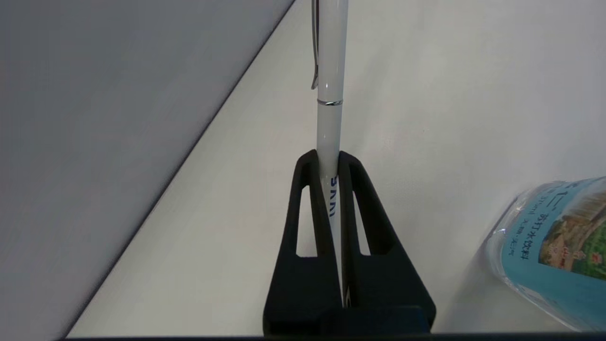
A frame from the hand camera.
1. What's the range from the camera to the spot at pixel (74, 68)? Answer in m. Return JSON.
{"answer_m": 0.115}
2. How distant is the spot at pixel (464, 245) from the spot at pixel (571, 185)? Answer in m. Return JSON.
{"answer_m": 0.057}
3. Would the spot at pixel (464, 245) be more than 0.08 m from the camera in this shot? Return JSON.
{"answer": true}
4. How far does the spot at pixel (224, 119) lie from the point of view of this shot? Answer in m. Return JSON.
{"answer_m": 0.209}
